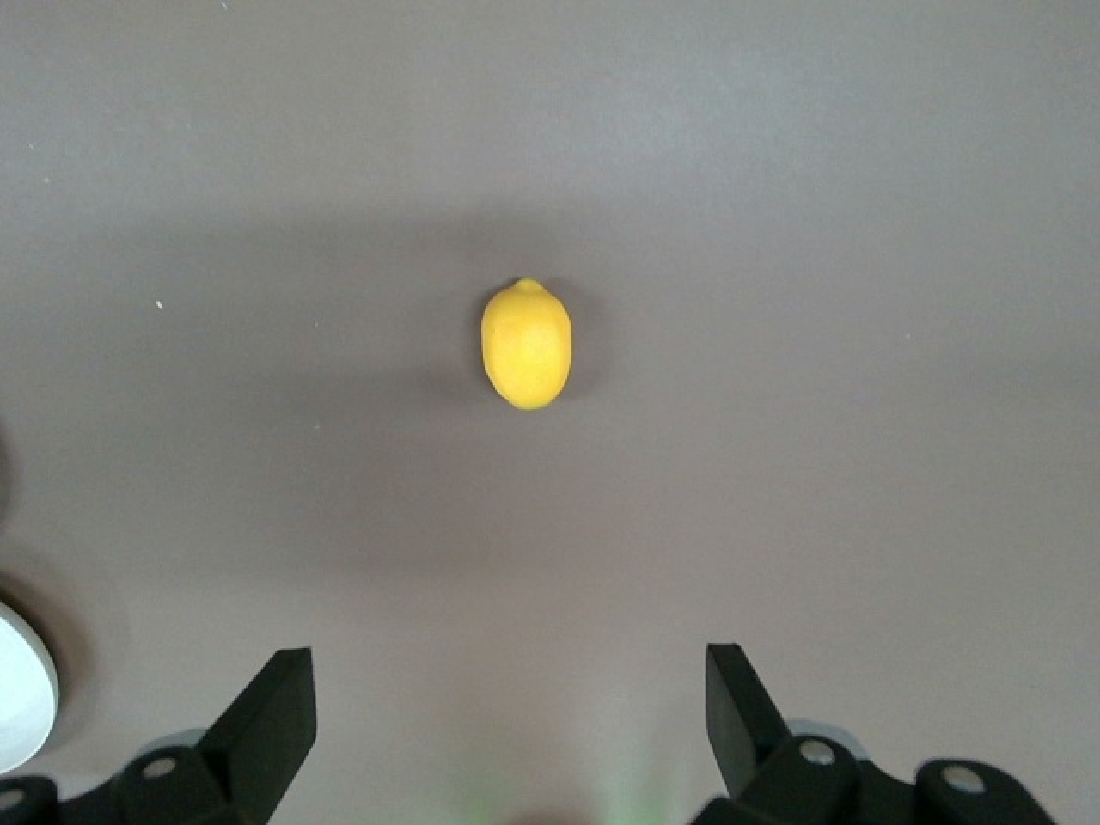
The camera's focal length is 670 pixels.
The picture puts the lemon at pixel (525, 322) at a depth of 0.445m.
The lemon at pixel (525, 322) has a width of 0.061m.
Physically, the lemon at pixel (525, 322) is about 0.091m in length.
